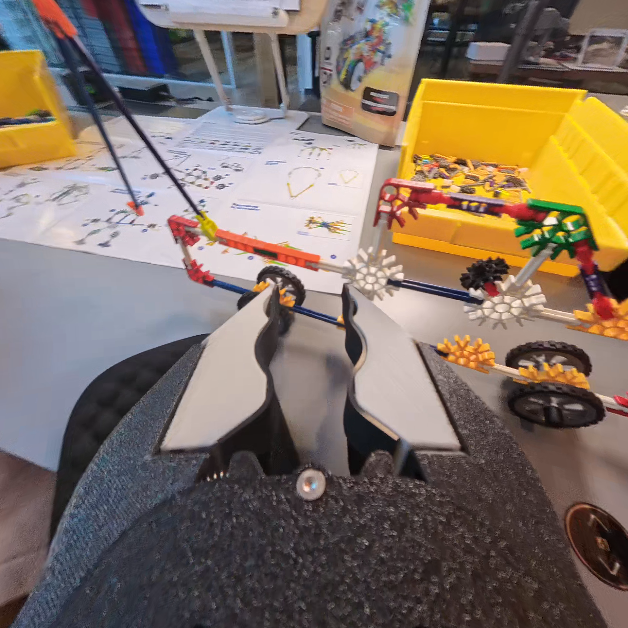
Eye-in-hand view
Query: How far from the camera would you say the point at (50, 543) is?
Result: 12.7 centimeters
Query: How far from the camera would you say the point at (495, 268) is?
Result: 14.0 centimeters
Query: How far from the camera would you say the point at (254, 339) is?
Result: 9.5 centimeters
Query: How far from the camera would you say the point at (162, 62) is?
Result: 382.3 centimeters
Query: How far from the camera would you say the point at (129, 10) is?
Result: 345.8 centimeters
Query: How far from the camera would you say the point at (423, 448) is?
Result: 6.2 centimeters
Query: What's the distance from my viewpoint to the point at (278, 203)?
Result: 36.2 centimeters
